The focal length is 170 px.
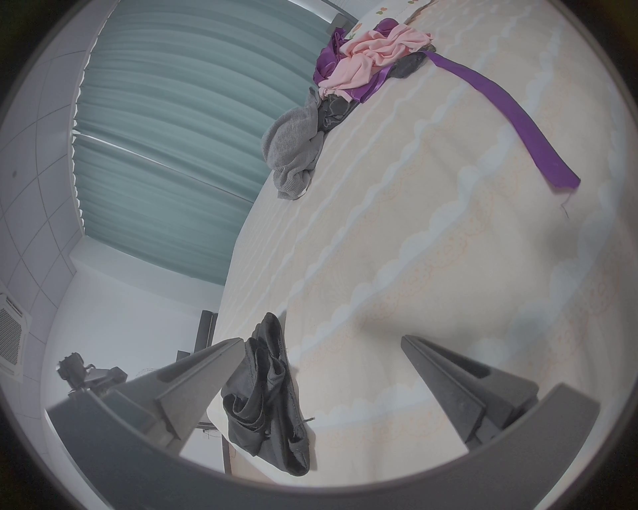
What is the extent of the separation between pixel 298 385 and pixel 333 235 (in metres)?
0.171

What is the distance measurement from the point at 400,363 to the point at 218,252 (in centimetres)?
243.3

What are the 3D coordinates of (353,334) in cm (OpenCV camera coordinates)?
(2.8, 6.3, 12.8)

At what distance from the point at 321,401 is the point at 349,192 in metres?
0.221

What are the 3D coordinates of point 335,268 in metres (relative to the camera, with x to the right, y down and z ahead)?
(0.017, 0.013, 0.175)

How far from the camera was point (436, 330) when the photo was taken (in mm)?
79

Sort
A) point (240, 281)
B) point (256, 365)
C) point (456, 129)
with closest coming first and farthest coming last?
point (456, 129) → point (256, 365) → point (240, 281)

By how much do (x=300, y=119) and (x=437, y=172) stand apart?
35.2cm

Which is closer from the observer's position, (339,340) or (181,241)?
(339,340)

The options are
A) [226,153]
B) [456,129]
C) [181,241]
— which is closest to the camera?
[456,129]

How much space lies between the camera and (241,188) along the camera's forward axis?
5.047ft

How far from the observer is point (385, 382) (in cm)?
9.0

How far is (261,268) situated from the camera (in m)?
0.411

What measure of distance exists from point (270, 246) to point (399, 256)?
0.340 metres

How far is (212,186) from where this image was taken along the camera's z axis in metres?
1.458

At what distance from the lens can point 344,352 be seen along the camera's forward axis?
128mm

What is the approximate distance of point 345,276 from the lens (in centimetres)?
16.0

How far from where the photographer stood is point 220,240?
1.965m

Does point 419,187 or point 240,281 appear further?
point 240,281

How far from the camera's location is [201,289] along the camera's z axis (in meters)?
2.285

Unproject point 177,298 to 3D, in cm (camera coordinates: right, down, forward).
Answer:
(-197.9, 61.6, 197.1)

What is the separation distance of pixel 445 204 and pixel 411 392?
0.119 meters
